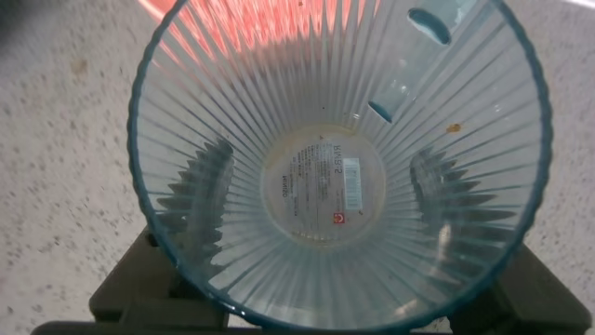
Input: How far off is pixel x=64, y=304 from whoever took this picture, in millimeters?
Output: approximately 180 mm
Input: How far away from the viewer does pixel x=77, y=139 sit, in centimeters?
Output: approximately 20.7 cm
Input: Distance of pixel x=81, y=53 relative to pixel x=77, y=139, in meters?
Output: approximately 0.069 m
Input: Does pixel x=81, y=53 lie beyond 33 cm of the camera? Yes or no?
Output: no
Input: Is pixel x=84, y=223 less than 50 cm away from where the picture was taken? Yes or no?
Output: yes
